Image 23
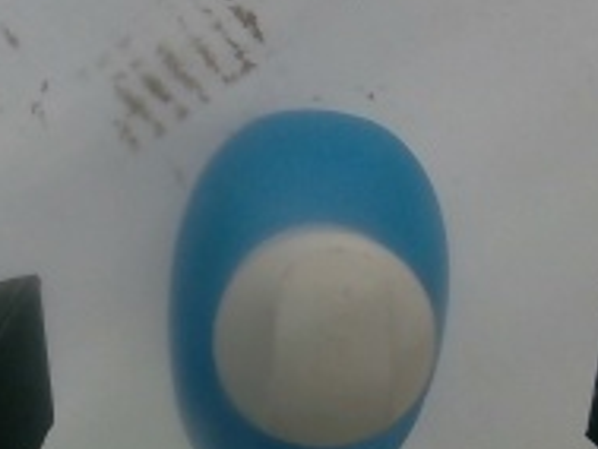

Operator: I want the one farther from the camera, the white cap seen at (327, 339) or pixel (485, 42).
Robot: pixel (485, 42)
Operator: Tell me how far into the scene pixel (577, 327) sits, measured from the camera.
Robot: approx. 303 millimetres
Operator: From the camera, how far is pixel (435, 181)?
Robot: approx. 290 millimetres
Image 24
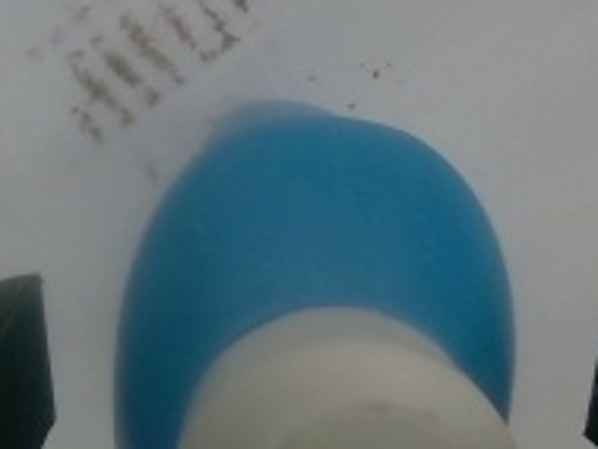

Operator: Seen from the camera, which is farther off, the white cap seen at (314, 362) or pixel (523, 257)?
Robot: pixel (523, 257)
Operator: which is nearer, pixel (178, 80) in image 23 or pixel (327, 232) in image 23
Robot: pixel (327, 232) in image 23
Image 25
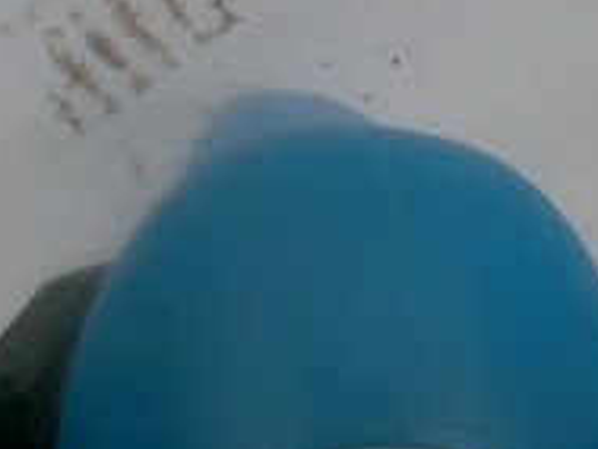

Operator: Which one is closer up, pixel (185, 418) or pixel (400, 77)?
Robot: pixel (185, 418)
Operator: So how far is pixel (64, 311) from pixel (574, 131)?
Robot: approx. 180 millimetres
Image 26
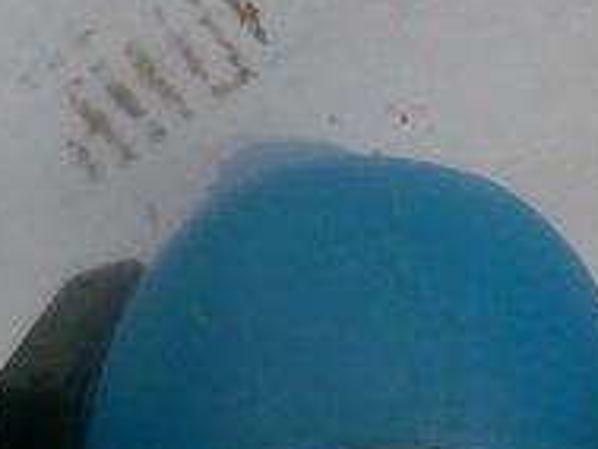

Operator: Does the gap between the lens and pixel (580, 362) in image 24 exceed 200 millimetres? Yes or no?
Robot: yes
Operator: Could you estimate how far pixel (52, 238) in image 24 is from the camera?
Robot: approx. 239 millimetres
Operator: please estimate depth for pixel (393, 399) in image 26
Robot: approx. 67 millimetres
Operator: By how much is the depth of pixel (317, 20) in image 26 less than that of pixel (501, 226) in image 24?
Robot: 41 millimetres
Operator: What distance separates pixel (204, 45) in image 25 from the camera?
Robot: approx. 206 millimetres
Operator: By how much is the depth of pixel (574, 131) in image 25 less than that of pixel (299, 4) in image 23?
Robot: 57 millimetres
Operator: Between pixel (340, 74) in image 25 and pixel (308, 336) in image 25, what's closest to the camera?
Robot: pixel (308, 336) in image 25
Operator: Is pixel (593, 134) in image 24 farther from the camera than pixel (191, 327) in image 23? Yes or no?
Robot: yes
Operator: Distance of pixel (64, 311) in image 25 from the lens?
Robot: approx. 89 millimetres
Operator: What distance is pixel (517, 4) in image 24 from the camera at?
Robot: approx. 242 millimetres
